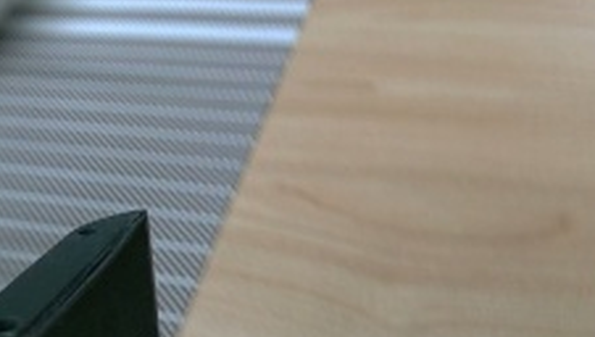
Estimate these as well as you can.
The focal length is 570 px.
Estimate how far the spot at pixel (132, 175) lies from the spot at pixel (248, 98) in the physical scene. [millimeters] Best guess: 56 millimeters.
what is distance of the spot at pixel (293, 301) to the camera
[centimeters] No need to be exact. 18 centimeters.
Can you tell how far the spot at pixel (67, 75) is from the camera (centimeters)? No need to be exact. Depth: 27 centimeters.
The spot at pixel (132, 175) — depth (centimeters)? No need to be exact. I'd say 22 centimeters.
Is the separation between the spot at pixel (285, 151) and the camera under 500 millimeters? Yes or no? Yes
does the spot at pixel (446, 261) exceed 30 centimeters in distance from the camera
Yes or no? No
